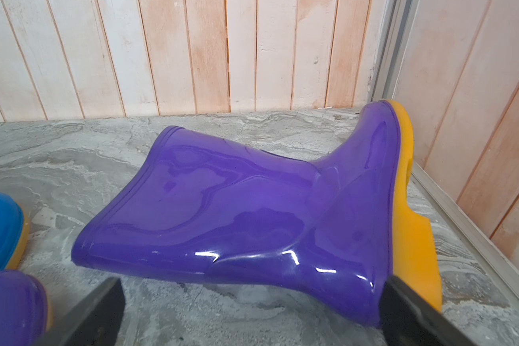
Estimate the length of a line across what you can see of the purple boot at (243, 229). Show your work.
Physical size ≈ 27.5 cm
Endpoints: (72, 250), (409, 209)
Size in pixels = √((409 - 72)² + (250 - 209)²) = 339 px
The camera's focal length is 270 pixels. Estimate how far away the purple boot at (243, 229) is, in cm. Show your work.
Depth = focal length · physical size / size in pixels = 270 · 27.5 / 339 = 21.9 cm
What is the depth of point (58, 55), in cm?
45.3
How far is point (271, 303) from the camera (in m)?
0.208
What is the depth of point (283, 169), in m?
0.251
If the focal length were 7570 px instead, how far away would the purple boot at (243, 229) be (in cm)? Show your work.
Depth = focal length · physical size / size in pixels = 7570 · 27.5 / 339 = 614.1 cm
